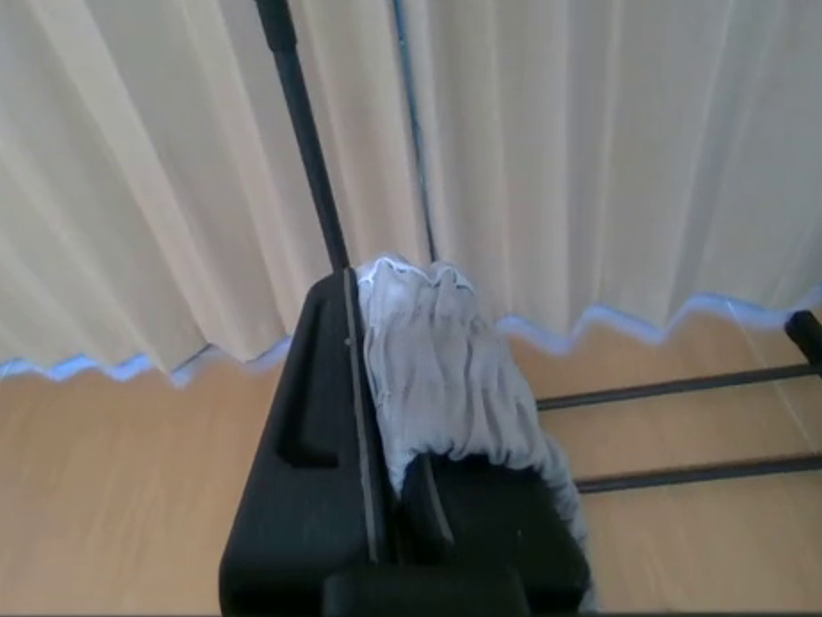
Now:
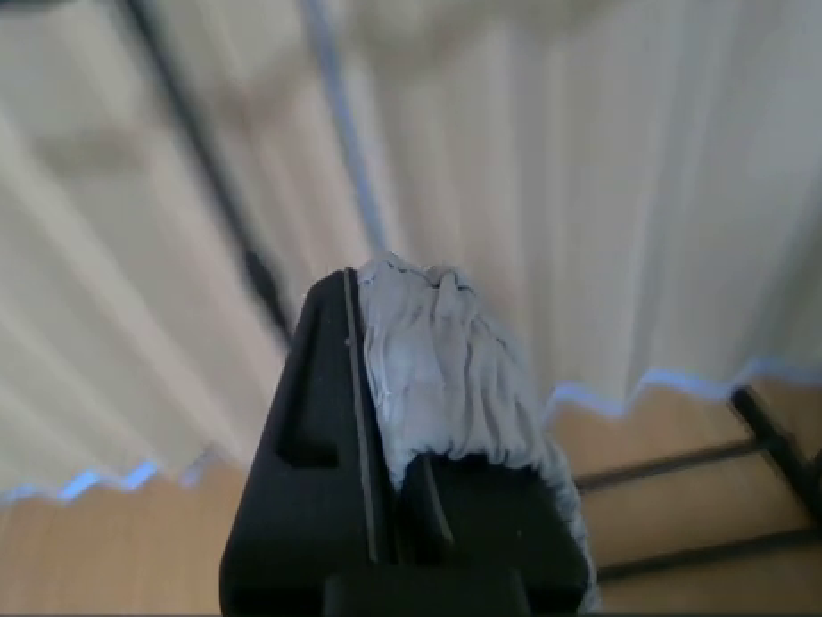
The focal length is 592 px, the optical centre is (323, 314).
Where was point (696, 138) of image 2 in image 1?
out of view
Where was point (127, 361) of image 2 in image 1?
[129, 211]
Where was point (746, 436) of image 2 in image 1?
[799, 359]
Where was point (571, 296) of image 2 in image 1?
[615, 173]
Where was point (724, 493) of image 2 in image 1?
[769, 414]
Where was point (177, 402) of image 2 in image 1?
[179, 271]
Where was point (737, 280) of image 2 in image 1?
[809, 161]
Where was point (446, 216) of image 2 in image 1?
[485, 44]
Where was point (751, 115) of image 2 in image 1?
out of view
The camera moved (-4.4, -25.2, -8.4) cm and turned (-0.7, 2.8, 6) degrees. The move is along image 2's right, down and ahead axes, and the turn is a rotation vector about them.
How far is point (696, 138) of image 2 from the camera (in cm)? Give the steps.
Match in image 1: out of view, so can't triangulate
Depth ~ 81.6 cm
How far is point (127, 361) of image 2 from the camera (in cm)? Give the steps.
Match in image 1: (129, 211)
Lens distortion: small
Corrected for the turn = (129, 211) rotated by (0.7, -2.8, -6) degrees = (86, 224)
Shift in y = 224 - 361 = -137 px
Pixels from centre = 224 - 314 = -90 px
Depth = (focal length * move down - pixels from centre * move ahead) / shift = (592 * (-25.2) - (-90) * (-8.4)) / (-137) = (-14918.4 - 756) / (-137) = -15674.4 / (-137) = 114.4 cm
